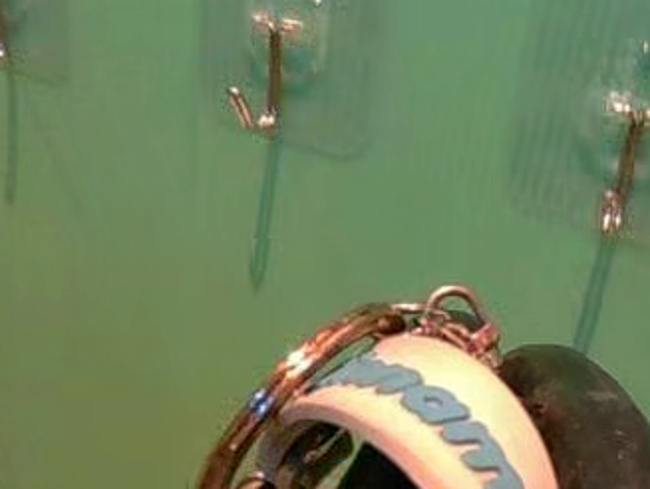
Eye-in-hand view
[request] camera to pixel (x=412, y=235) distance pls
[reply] about 212 mm
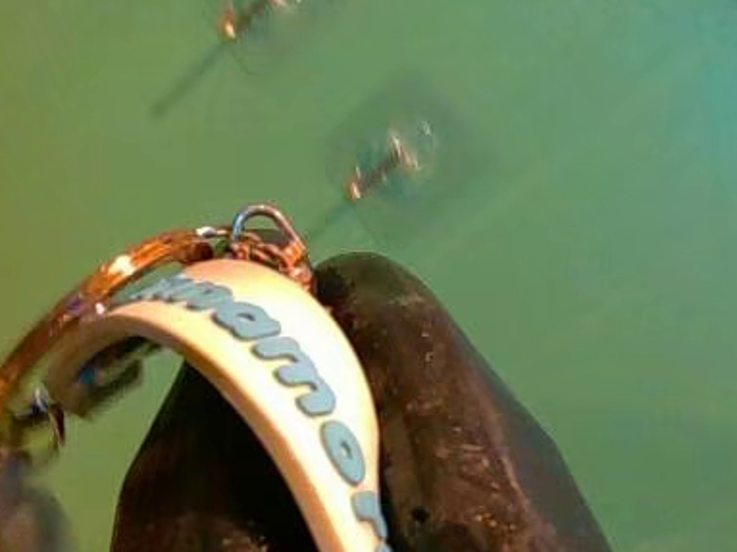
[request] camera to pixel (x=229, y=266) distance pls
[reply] about 70 mm
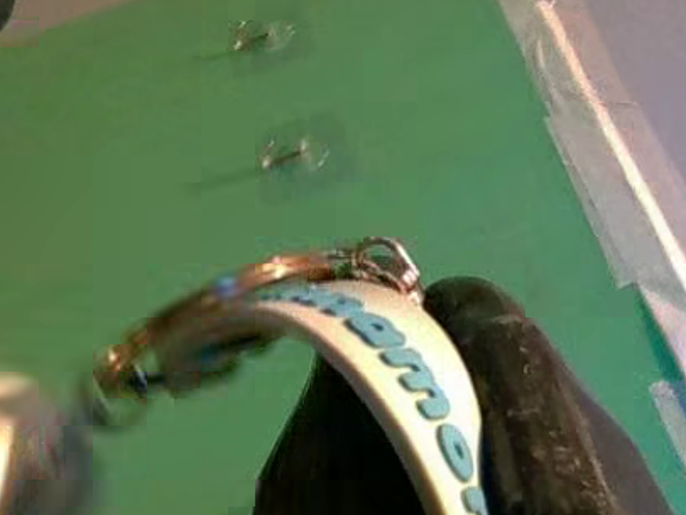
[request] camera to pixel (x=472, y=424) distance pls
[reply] about 62 mm
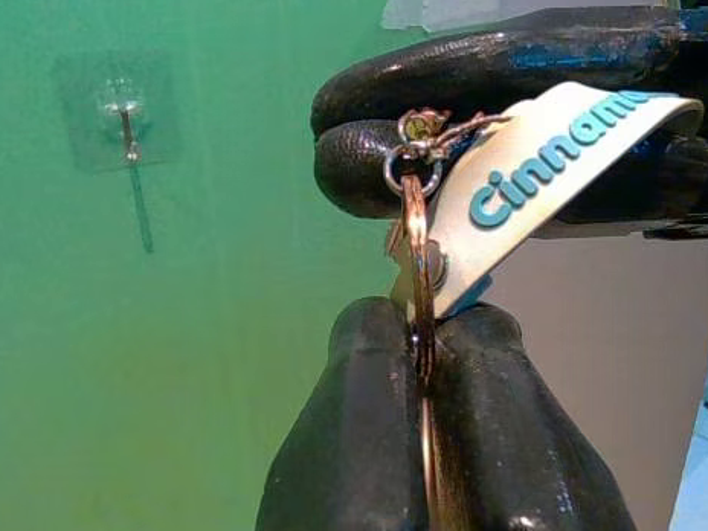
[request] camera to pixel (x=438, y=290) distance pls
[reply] about 93 mm
